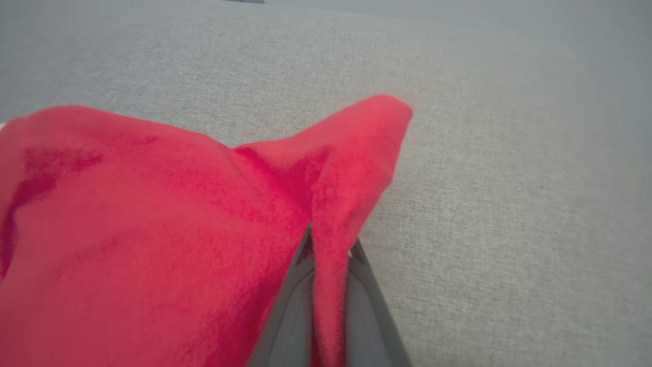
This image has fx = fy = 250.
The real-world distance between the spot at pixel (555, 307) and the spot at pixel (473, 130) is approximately 11cm.
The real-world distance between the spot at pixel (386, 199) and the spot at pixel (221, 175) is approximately 9cm.
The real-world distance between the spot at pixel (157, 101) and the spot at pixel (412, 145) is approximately 18cm.
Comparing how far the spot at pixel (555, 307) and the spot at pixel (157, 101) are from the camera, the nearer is the spot at pixel (555, 307).
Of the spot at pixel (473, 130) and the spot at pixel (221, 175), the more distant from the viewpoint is the spot at pixel (473, 130).
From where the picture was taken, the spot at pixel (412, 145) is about 16cm away.
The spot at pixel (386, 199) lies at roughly 14cm from the camera.
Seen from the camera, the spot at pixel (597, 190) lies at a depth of 15cm.
